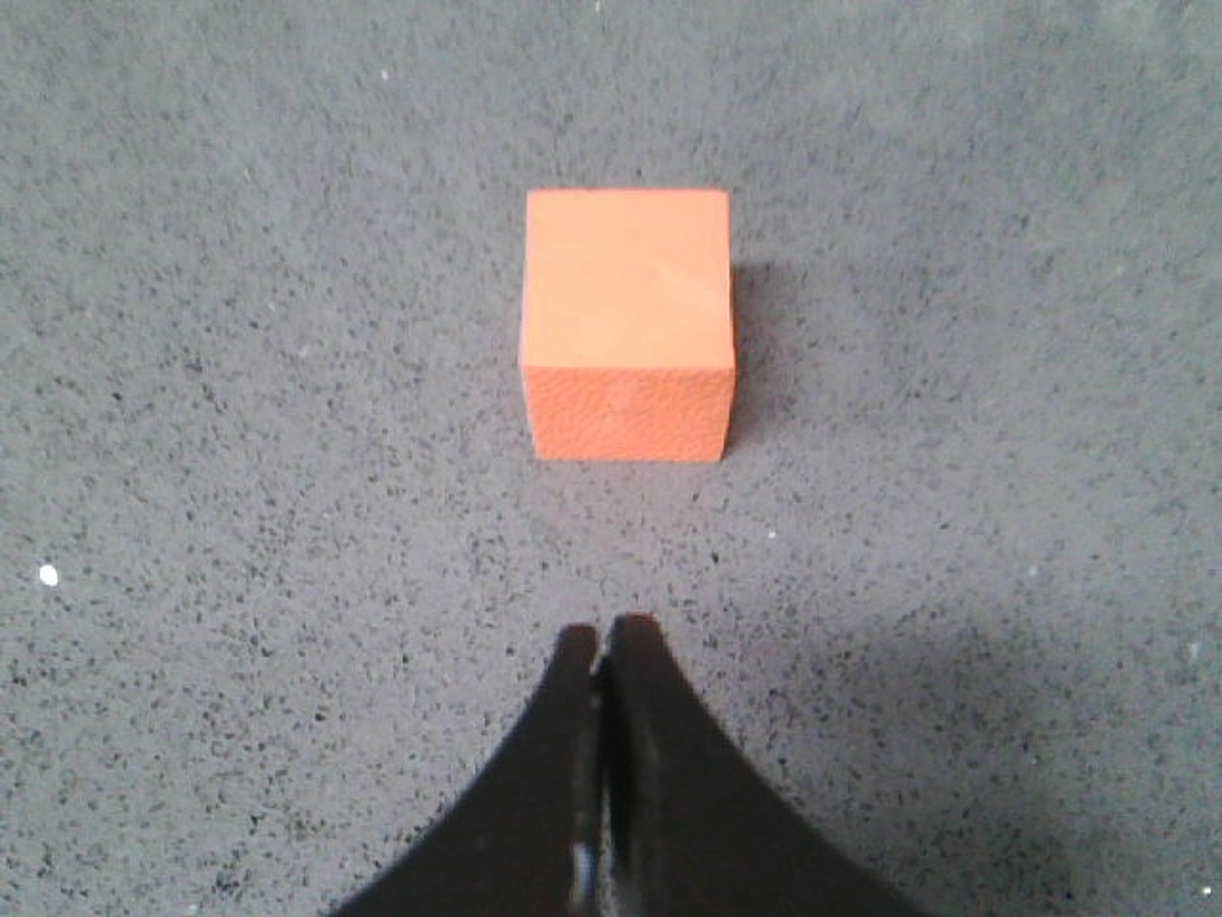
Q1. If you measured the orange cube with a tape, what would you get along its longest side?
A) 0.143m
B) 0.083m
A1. B)

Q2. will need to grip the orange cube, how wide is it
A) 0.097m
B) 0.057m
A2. B)

